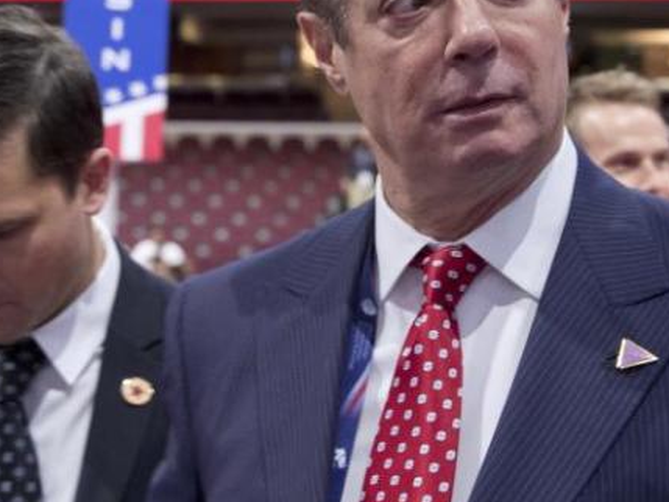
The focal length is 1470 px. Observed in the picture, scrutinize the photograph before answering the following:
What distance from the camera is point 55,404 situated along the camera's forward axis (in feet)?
6.92

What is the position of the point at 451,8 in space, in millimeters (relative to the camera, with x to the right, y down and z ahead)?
(118, -245, 1479)

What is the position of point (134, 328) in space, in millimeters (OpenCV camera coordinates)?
(-288, 111, 2131)

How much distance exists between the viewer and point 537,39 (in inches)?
58.9

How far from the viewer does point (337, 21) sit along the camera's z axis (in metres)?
1.59

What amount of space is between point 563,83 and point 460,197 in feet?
0.55

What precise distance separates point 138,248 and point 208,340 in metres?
11.4

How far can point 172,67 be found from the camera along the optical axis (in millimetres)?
19628

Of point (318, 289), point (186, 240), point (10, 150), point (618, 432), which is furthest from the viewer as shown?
point (186, 240)

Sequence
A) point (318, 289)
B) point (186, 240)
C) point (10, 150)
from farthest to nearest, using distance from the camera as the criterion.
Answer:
1. point (186, 240)
2. point (10, 150)
3. point (318, 289)

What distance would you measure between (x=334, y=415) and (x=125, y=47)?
2.77m

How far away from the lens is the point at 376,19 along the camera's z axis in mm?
1522

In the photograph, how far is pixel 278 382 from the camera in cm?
156

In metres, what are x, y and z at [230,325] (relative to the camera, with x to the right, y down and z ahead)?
(-0.12, 0.08, 1.66)

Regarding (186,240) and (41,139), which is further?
(186,240)

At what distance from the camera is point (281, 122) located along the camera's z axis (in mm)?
17393

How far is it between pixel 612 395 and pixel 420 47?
398 mm

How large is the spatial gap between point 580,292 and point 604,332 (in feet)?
0.17

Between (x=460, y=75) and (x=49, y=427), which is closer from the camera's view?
(x=460, y=75)

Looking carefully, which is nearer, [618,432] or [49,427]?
[618,432]

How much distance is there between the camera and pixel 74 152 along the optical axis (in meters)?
2.11

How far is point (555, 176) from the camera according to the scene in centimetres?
154

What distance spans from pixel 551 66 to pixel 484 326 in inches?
10.9
